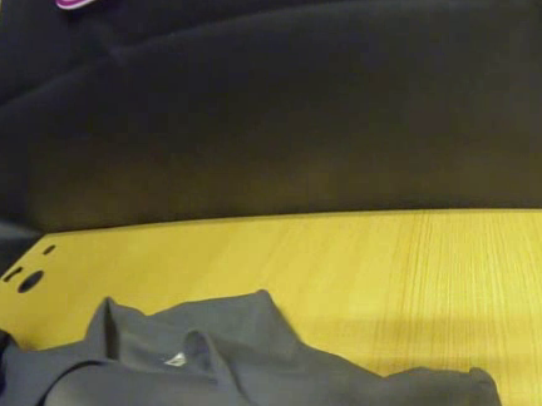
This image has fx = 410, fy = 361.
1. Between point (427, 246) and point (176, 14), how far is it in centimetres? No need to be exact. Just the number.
31
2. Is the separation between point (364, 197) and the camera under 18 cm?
no
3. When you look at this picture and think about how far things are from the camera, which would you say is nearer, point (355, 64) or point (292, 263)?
point (355, 64)
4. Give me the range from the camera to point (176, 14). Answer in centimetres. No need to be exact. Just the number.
29
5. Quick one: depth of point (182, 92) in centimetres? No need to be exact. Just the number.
35
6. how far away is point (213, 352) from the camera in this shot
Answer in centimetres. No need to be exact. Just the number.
24
